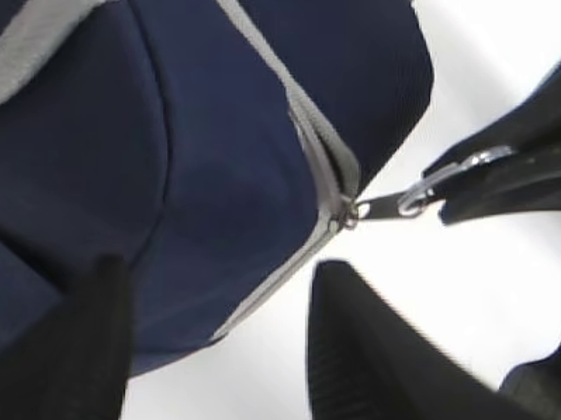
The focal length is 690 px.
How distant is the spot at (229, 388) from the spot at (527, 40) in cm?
44.8 centimeters
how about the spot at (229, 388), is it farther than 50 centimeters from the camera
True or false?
False
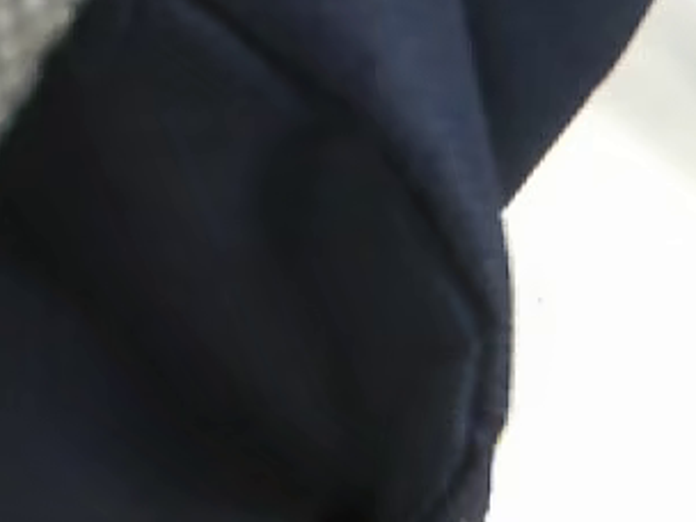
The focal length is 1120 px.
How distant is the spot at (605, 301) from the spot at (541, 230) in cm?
3.4 centimeters
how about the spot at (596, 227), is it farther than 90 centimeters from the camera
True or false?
False
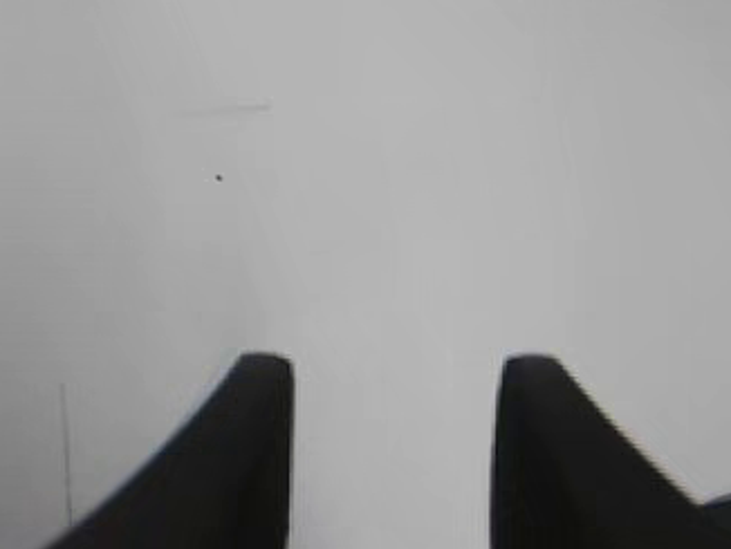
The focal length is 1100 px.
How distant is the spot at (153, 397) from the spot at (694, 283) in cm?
18.1 centimeters
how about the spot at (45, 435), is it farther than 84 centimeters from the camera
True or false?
False
